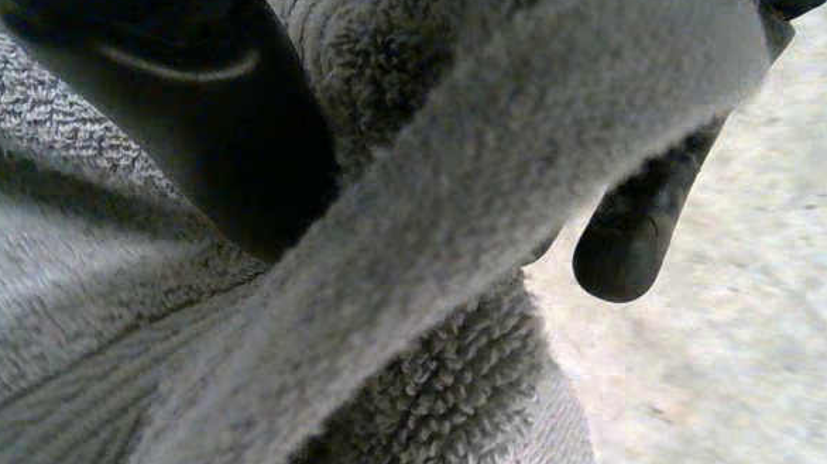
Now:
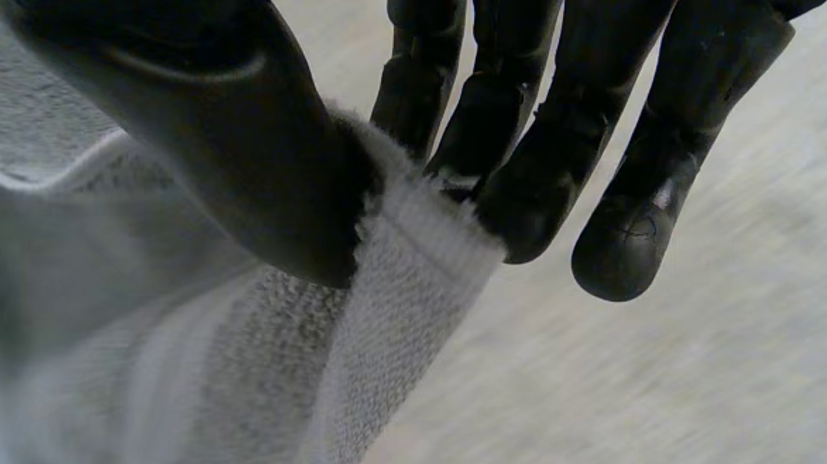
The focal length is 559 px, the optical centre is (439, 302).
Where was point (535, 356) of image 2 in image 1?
[705, 184]
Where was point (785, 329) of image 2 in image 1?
out of view
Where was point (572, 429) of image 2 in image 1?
[741, 244]
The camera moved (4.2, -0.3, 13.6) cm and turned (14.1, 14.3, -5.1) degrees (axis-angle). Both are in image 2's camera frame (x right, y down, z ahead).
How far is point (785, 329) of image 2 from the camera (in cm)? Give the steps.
Match in image 1: out of view, so can't triangulate
Depth ≈ 48.2 cm
